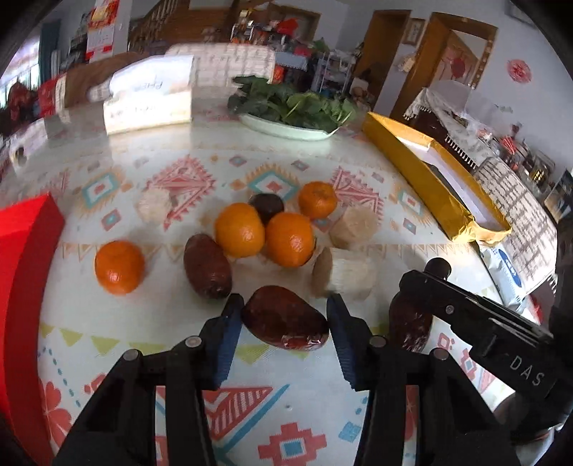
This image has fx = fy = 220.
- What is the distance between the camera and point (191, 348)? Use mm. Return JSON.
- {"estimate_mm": 70}
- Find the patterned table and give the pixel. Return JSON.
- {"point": [107, 315]}
